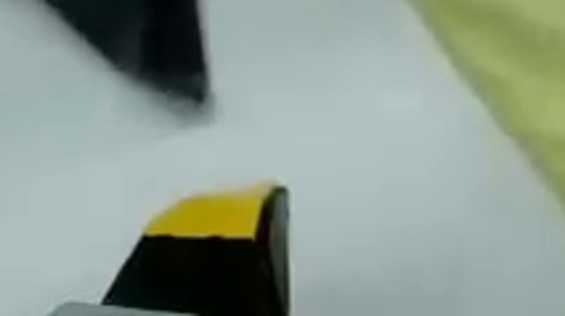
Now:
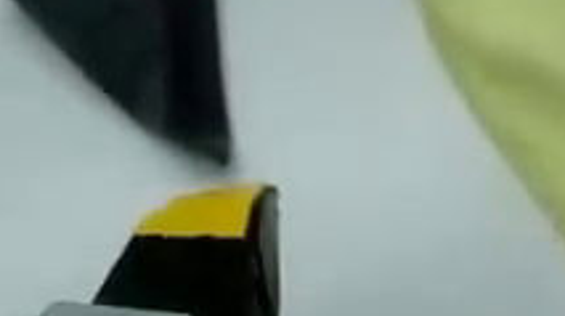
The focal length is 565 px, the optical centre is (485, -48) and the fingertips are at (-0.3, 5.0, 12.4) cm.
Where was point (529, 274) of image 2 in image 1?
[511, 215]
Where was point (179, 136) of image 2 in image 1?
[155, 76]
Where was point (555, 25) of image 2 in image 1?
out of view
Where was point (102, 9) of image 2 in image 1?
out of view
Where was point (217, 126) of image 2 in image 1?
[194, 66]
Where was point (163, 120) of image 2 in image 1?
[140, 61]
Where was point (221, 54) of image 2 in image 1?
out of view
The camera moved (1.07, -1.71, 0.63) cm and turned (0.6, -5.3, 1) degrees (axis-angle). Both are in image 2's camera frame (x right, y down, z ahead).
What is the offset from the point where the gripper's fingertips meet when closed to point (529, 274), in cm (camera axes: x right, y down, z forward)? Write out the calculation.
In image 1: (511, 215)
Lens distortion: too large to triangulate
Depth ~ 15.7 cm
Right of the camera ~ 1.4 cm
Down from the camera ~ 10.1 cm
From the fingertips = (right, down, depth) - fingertips = (1.4, 10.1, 15.7) - (-0.3, 5.0, 12.4) = (1.7, 5.1, 3.3) cm
If I closed now, would that point be between the fingertips? no
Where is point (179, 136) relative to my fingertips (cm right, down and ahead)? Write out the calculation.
In image 1: (155, 76)
Lens distortion: too large to triangulate
Depth ~ 15.9 cm
Right of the camera ~ -10.1 cm
Down from the camera ~ 6.0 cm
From the fingertips = (right, down, depth) - fingertips = (-10.1, 6.0, 15.9) - (-0.3, 5.0, 12.4) = (-9.8, 1.0, 3.5) cm
If I closed now, would that point be between the fingertips? no
